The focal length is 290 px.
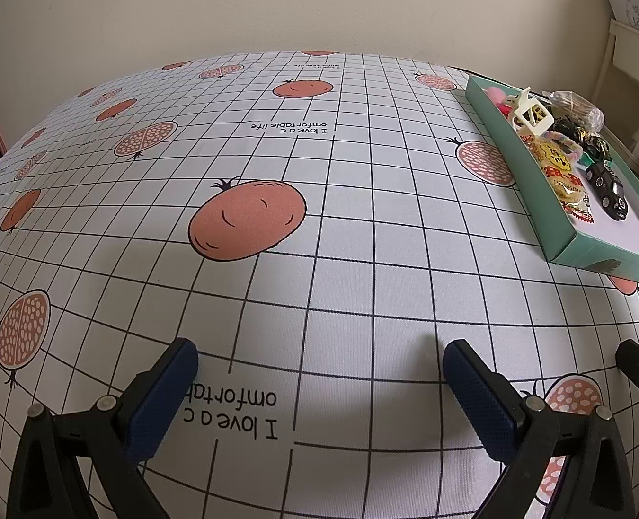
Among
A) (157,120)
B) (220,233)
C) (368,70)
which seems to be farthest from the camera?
(368,70)

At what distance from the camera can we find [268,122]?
22.2cm

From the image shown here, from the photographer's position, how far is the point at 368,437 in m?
0.090

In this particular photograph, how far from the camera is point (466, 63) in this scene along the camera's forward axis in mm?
406

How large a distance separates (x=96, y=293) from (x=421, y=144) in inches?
9.73

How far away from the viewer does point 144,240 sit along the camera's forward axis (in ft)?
0.473

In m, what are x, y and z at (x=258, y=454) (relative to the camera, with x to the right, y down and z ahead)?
(-0.022, 0.069, 0.085)

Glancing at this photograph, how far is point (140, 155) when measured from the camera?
0.198 metres

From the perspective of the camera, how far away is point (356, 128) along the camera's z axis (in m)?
0.220

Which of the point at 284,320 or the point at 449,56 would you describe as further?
the point at 449,56

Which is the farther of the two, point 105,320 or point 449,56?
point 449,56

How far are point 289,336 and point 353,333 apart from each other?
0.085 feet

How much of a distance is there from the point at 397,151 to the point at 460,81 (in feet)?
1.023

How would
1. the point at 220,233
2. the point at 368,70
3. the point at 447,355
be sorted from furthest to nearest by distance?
the point at 368,70
the point at 220,233
the point at 447,355

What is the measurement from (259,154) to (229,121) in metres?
0.065

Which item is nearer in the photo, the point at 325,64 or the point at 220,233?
the point at 220,233

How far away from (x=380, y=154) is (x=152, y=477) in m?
0.228

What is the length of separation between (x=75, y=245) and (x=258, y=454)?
16.6 cm

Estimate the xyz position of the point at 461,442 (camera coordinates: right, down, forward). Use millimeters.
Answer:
(55, 71, 87)

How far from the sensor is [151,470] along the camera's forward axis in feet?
0.250

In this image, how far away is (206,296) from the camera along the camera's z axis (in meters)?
0.125

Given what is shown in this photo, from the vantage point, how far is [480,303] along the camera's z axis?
126 millimetres

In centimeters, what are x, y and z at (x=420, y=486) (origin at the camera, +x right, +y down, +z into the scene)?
(3.6, 8.2, 7.7)
